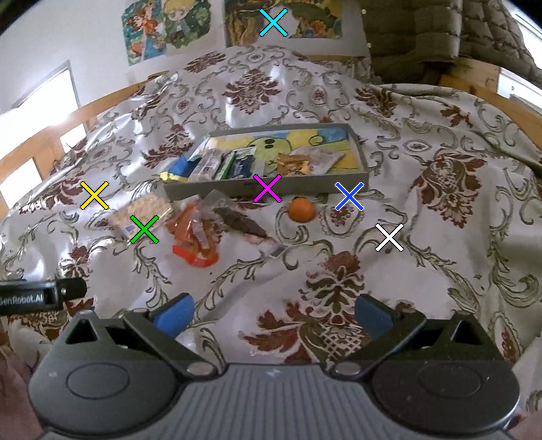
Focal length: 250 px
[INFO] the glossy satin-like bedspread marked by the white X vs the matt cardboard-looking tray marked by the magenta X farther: The matt cardboard-looking tray.
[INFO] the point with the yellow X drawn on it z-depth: 39.8 cm.
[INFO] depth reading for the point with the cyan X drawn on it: 82.0 cm.
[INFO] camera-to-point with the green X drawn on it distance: 33.3 cm.
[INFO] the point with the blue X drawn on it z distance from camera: 37.2 cm.
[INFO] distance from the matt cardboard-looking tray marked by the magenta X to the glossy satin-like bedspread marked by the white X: 20.3 cm.
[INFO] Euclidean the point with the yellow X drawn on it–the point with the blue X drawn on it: 46.9 cm.
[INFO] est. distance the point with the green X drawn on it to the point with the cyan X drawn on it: 107.5 cm.
